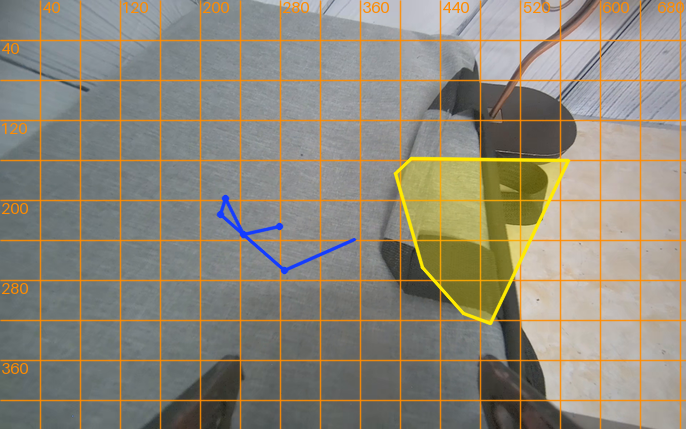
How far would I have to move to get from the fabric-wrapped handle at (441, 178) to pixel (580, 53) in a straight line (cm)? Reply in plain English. The estimated distance from pixel (580, 53) to the fabric-wrapped handle at (441, 178) is 31.9cm.
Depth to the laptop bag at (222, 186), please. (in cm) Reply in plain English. The depth at the laptop bag at (222, 186) is 15.4cm.
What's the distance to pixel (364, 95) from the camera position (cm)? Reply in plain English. Pixel (364, 95) appears at a camera distance of 21.3cm.
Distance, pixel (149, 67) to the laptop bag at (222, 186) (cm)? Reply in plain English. The distance separating pixel (149, 67) and the laptop bag at (222, 186) is roughly 15.5cm.
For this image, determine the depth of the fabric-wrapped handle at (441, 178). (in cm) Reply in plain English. The distance from the camera to the fabric-wrapped handle at (441, 178) is 16.2cm.
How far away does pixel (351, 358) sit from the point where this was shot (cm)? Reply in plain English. By my estimate, pixel (351, 358) is 12.2cm from the camera.
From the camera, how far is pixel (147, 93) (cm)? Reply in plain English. In this image, the depth of pixel (147, 93) is roughly 19.4cm.
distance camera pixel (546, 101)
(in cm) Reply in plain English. Pixel (546, 101) sits 32.2cm from the camera.
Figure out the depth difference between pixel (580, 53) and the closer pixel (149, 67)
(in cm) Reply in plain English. The camera's distance to pixel (580, 53) is greater than its distance to pixel (149, 67) by 8.9cm.
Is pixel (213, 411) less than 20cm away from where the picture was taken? Yes.
